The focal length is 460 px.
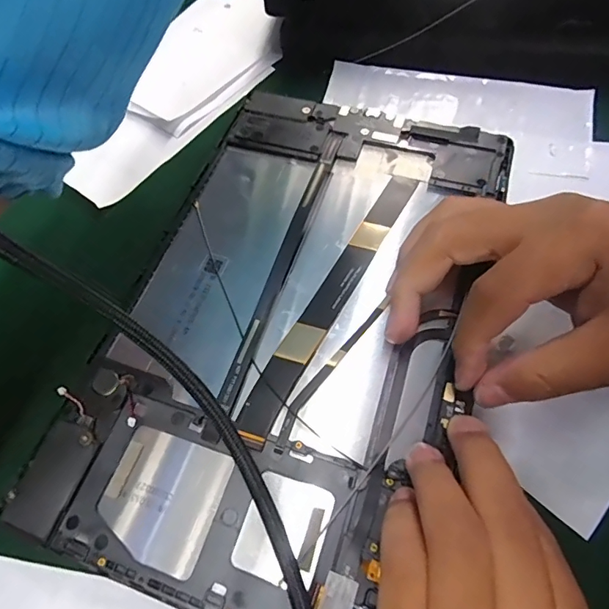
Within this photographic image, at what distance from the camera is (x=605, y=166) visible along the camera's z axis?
250 mm

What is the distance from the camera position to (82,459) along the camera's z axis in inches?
6.66

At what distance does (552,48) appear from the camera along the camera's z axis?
275mm

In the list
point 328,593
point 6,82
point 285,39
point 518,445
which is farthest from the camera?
point 285,39

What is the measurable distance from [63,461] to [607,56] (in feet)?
1.167

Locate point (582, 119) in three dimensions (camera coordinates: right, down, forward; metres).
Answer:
(0.164, -0.110, 0.271)

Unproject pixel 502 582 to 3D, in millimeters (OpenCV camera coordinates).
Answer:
(50, 70, 116)

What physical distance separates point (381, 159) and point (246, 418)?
5.81 inches

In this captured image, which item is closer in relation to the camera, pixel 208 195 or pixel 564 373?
pixel 564 373

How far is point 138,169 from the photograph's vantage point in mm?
276

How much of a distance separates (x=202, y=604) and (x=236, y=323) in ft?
0.328

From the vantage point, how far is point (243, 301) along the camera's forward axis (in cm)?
20.0

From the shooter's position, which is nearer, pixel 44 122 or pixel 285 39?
pixel 44 122

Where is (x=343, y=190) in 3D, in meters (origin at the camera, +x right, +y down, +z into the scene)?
(0.019, -0.057, 0.230)

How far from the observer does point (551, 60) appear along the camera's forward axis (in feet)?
0.910

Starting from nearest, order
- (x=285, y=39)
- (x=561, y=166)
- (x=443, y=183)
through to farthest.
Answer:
1. (x=443, y=183)
2. (x=561, y=166)
3. (x=285, y=39)

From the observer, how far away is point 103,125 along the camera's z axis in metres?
0.130

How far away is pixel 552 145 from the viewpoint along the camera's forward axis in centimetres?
26.2

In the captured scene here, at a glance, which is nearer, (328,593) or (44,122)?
(44,122)

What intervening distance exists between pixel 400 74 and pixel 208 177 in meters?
0.151

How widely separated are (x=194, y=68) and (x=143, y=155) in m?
0.080

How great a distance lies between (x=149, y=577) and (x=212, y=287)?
11.2 centimetres

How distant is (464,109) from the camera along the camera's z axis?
0.917ft
